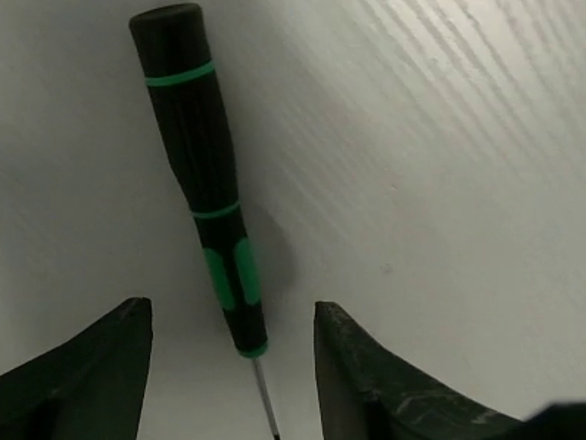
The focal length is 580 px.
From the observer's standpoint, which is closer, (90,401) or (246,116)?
(90,401)

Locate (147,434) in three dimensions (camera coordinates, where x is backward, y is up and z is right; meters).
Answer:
(-0.191, -0.074, -0.050)

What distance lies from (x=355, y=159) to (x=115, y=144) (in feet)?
0.206

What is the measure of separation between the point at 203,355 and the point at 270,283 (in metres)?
0.034

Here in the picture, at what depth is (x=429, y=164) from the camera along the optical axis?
156mm

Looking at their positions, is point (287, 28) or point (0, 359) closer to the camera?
point (287, 28)

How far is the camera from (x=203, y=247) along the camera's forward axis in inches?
5.98

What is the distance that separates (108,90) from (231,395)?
0.103 meters

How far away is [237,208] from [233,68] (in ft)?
0.114

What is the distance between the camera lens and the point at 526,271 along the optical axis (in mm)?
172

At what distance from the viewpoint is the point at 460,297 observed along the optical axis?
17.5cm

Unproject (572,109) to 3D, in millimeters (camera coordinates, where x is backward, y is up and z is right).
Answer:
(-152, 28, 70)

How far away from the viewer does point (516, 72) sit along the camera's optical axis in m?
0.148

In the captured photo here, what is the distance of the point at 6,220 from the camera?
0.156 metres

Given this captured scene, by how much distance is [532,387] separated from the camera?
0.191m

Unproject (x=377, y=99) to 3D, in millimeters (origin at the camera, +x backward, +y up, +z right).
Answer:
(-148, 30, 21)

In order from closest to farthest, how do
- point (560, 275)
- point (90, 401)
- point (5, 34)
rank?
point (90, 401) → point (5, 34) → point (560, 275)

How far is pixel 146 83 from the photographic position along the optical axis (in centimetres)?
13.2

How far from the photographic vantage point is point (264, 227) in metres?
0.161

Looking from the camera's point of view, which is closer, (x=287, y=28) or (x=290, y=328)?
(x=287, y=28)

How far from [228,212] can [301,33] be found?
0.154ft

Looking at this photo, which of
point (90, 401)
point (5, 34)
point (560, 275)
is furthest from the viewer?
point (560, 275)

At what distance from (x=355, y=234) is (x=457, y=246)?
1.15 inches
